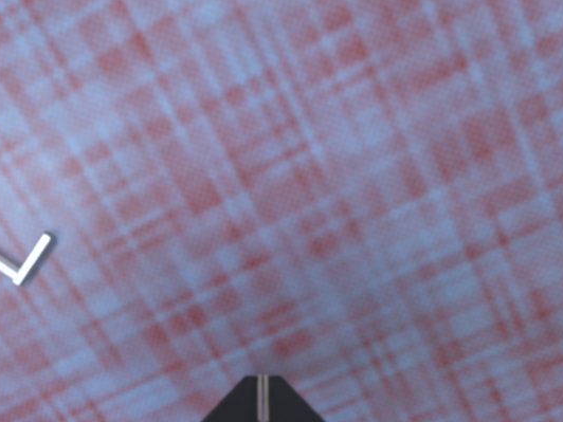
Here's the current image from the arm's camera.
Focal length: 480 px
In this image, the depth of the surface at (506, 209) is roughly 13.2 cm.
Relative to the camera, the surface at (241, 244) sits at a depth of 13.3 cm.
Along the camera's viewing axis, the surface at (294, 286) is 13.6 cm out.
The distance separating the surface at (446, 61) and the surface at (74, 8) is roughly 9.4 cm.
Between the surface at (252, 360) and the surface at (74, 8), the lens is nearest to the surface at (74, 8).
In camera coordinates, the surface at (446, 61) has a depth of 12.4 cm.
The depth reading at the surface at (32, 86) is 12.3 cm.
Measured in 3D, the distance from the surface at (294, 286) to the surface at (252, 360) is 2.7 cm.
